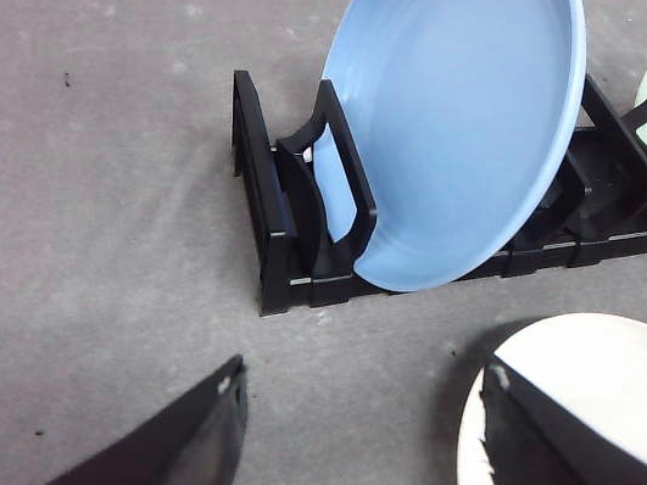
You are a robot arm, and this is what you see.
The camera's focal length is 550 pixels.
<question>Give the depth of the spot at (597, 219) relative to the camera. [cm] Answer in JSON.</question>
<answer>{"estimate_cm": 36.0}</answer>
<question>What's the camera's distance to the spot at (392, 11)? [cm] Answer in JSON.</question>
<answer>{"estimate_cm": 34.0}</answer>
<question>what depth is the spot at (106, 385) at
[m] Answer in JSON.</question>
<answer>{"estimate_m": 0.291}</answer>
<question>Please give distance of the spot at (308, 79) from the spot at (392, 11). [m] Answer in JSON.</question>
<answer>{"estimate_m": 0.119}</answer>
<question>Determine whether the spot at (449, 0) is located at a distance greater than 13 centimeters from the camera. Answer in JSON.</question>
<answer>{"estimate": true}</answer>
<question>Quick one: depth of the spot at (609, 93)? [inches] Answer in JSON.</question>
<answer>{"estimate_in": 19.4}</answer>
